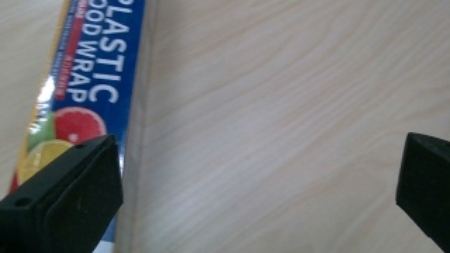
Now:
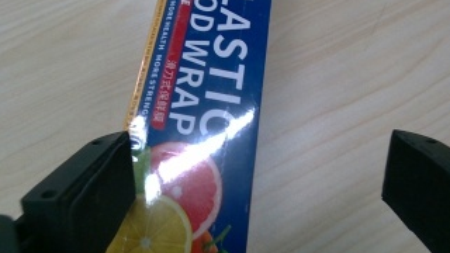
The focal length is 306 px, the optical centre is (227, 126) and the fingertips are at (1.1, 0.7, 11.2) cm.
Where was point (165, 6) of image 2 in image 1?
[64, 19]
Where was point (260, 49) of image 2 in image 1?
[135, 45]
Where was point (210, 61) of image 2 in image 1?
[97, 54]
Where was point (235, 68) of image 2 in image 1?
[116, 57]
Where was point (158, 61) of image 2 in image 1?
[59, 56]
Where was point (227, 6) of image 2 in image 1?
[111, 17]
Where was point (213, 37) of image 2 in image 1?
[99, 38]
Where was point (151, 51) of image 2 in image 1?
[54, 50]
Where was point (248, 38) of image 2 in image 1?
[126, 38]
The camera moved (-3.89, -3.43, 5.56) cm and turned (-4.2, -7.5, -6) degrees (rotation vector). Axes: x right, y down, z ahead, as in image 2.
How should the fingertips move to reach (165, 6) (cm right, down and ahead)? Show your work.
In image 1: (64, 19)
Lens distortion: small
Corrected for the turn = (64, 19) rotated by (4.2, 7.5, 6) degrees = (121, -14)
Parallax in x = 121 - 165 = -44 px
Pixels from centre = 121 - 227 = -106 px
Depth = (focal length × move right - pixels from centre × move ahead) / parallax = (306 × (-3.89) - (-106) × 5.56) / (-44) = (-1190.34 - (-589.36)) / (-44) = -600.98 / (-44) = 13.7 cm
Right of the camera = (x - centre x) × depth / focal length = (165 - 227) × 13.7 / 306 = -2.8 cm
Down from the camera = (y - centre y) × depth / focal length = (6 - 126) × 13.7 / 306 = -5.4 cm
Offset = (right, down, depth) - fingertips = (-2.8, -5.4, 13.7) - (1.1, 0.7, 11.2) = (-3.9, -6.1, 2.5) cm
Between the fingers? no
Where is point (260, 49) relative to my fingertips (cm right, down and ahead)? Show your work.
In image 1: (135, 45)
Lens distortion: small
Corrected for the turn = (135, 45) rotated by (4.2, 7.5, 6) degrees = (186, 16)
Parallax in x = 186 - 260 = -74 px
Pixels from centre = 186 - 227 = -41 px
Depth = (focal length × move right - pixels from centre × move ahead) / parallax = (306 × (-3.89) - (-41) × 5.56) / (-74) = (-1190.34 - (-227.96)) / (-74) = -962.38 / (-74) = 13.0 cm
Right of the camera = (x - centre x) × depth / focal length = (260 - 227) × 13.0 / 306 = 1.4 cm
Down from the camera = (y - centre y) × depth / focal length = (49 - 126) × 13.0 / 306 = -3.3 cm
Offset = (right, down, depth) - fingertips = (1.4, -3.3, 13.0) - (1.1, 0.7, 11.2) = (0.3, -4.0, 1.8) cm
Between the fingers? no
